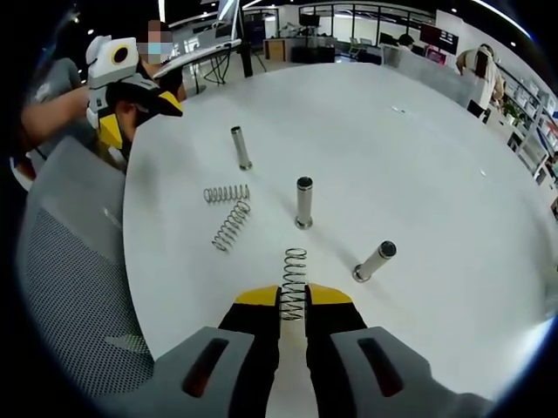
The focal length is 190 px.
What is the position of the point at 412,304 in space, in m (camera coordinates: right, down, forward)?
(0.110, 0.089, 0.117)

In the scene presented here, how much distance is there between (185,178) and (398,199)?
0.905 ft

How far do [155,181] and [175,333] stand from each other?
0.719 feet

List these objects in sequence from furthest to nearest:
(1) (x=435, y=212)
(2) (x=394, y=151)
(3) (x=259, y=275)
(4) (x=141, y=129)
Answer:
1. (4) (x=141, y=129)
2. (2) (x=394, y=151)
3. (1) (x=435, y=212)
4. (3) (x=259, y=275)

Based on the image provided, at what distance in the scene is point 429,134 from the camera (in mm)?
278

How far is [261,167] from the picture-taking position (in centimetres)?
22.8

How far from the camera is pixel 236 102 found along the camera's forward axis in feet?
1.241

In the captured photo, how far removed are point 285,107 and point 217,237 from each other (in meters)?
0.290

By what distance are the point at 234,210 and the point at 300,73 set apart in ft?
1.885

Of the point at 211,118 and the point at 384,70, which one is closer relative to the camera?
the point at 211,118

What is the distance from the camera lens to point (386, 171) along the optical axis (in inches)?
8.40

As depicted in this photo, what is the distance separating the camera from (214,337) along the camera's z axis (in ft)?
0.165

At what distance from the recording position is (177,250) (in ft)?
0.534

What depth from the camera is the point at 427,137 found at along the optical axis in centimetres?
27.1

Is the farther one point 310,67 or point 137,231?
point 310,67

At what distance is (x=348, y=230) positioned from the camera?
16.9cm

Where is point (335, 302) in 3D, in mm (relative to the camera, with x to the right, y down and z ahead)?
(24, 49, 80)
